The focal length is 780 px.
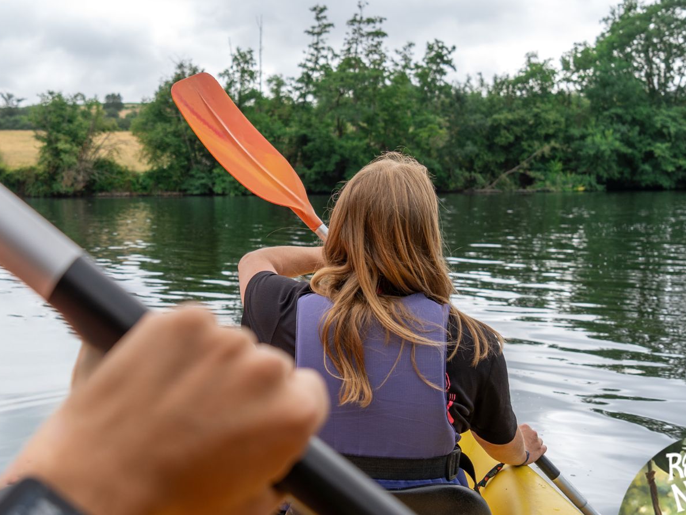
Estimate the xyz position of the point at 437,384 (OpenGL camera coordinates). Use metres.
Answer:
(0.23, -0.32, -2.00)

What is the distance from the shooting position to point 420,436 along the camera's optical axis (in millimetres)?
1986

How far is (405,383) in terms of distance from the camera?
1.99 meters

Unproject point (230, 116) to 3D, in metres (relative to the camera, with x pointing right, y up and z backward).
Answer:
(-0.54, 0.67, -3.72)

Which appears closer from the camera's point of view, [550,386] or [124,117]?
[550,386]

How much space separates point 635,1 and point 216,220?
29.0m

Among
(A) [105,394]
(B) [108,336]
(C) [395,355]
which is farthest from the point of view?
(C) [395,355]

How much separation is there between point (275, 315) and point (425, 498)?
2.35 ft

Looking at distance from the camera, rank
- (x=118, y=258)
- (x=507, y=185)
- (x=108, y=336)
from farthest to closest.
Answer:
(x=507, y=185), (x=118, y=258), (x=108, y=336)

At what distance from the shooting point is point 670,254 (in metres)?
13.0

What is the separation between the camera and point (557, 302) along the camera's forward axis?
8.86m

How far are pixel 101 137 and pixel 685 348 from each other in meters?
32.4

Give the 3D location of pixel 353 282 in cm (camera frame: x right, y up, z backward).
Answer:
(2, -7, -212)

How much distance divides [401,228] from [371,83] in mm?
35880

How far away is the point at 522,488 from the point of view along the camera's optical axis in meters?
2.71

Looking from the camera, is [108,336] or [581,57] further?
[581,57]

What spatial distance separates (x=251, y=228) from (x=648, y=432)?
519 inches

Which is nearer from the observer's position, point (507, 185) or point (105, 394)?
point (105, 394)

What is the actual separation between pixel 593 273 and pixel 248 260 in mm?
9085

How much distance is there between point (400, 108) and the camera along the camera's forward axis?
36.1 meters

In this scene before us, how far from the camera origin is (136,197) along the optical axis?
33.4 meters

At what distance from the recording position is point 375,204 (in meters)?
2.19

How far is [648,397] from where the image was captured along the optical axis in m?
5.51
